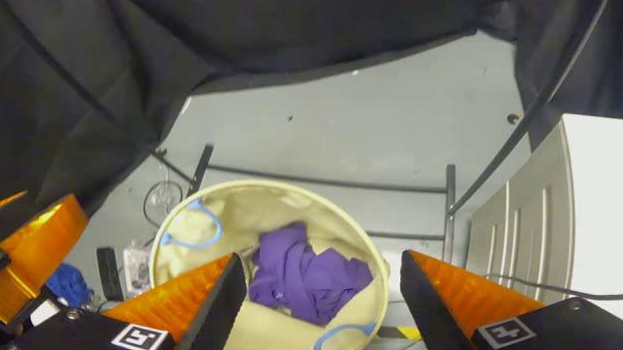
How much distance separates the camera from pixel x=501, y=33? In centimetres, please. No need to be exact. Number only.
105
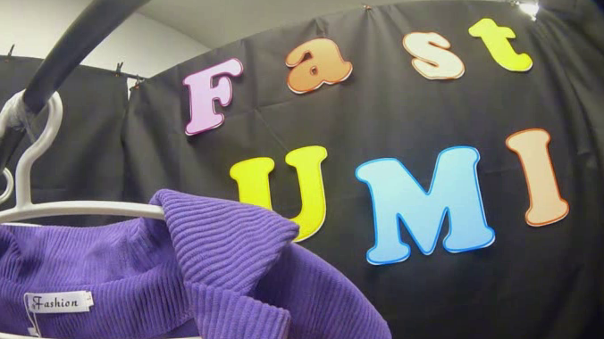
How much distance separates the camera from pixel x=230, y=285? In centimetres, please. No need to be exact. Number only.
11
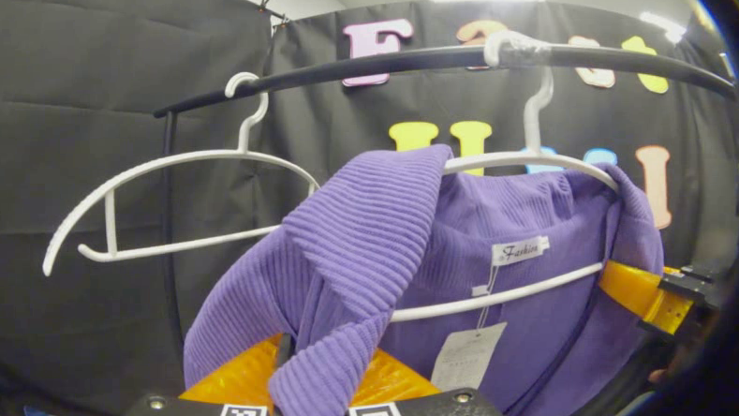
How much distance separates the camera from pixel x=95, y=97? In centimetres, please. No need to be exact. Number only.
51
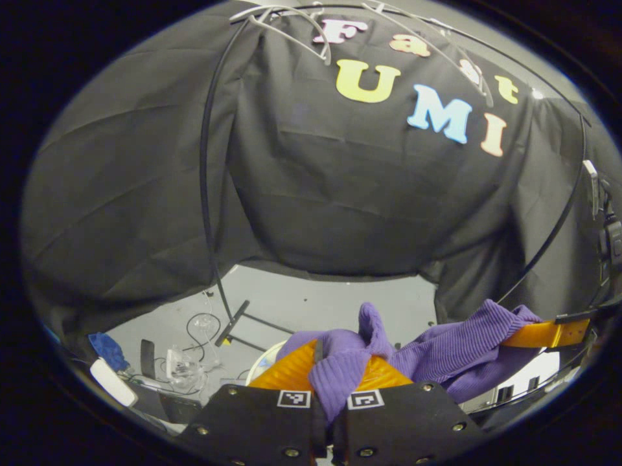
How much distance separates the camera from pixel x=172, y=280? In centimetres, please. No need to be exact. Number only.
99
